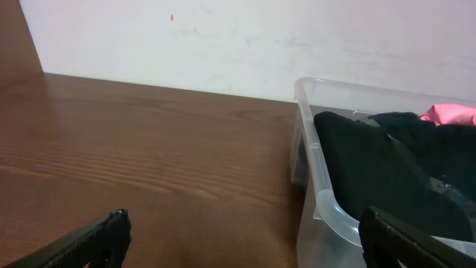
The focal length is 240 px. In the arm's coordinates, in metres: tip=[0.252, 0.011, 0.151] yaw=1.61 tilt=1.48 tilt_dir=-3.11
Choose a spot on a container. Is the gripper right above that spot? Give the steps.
Container: at (312, 167)
Going straight down, the gripper lands: below the image
Gap right in the image ≈ 0.059 m
Gap up in the image ≈ 0.077 m
Image right, in the arm's axes = (cos(yaw), sin(yaw)) = (cos(1.61), sin(1.61)) = (-0.039, 0.999)
Image up, in the arm's axes = (-sin(yaw), cos(yaw)) = (-0.999, -0.039)
Move = gap right × image right + gap up × image up = 0.059 × (-0.039, 0.999) + 0.077 × (-0.999, -0.039) = (-0.079, 0.056) m
Target = tip + move = (0.252, 0.011) + (-0.079, 0.056) = (0.173, 0.067) m
Distance to move = √((-0.079)² + 0.056²) = 0.097 m
Lined up (within 0.02 m)? 0.097 ≥ 0.02, so no
